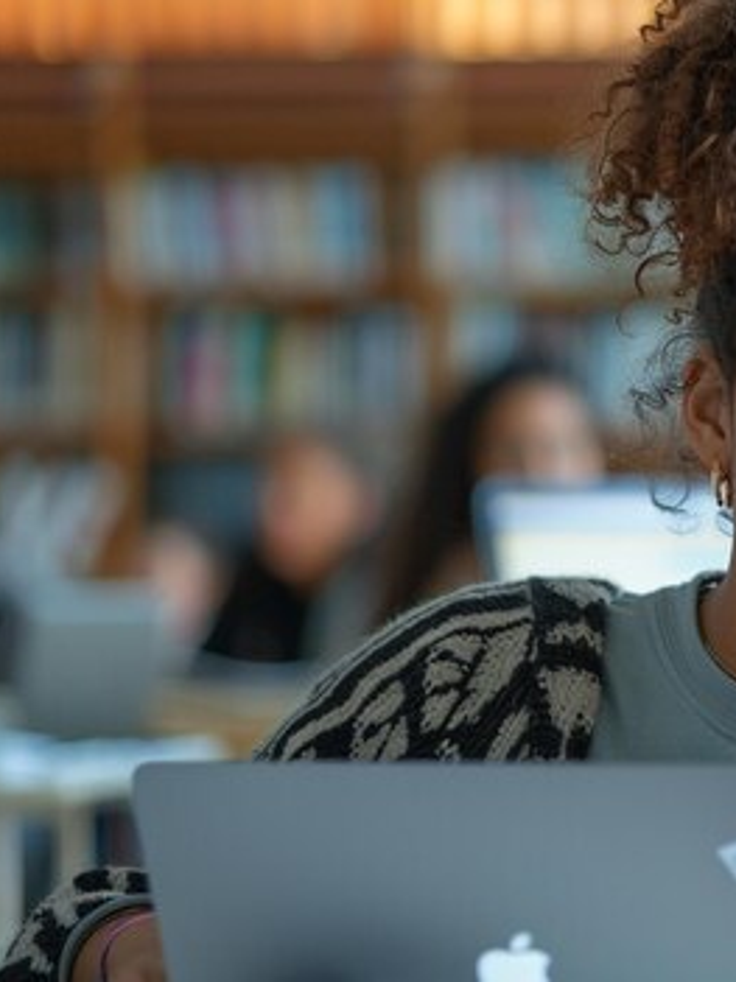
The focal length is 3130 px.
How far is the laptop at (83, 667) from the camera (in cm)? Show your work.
Edges: (87, 579), (87, 737)
True span ~ 24.5 cm
Span in pixels = 737 - 579 = 158 px
Depth = focal length * true span / span in pixels = 3130 * 24.5 / 158 = 485.3 cm
